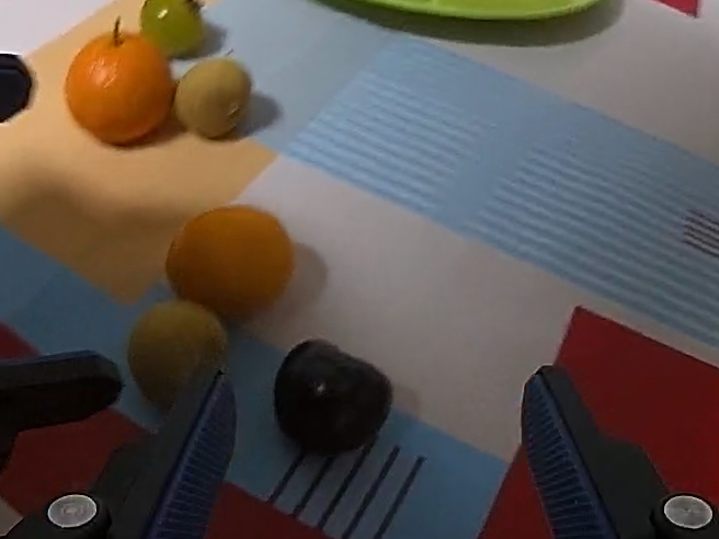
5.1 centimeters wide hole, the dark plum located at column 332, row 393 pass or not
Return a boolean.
true
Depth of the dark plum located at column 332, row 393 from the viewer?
The distance between the lens and the dark plum located at column 332, row 393 is 5.8 inches.
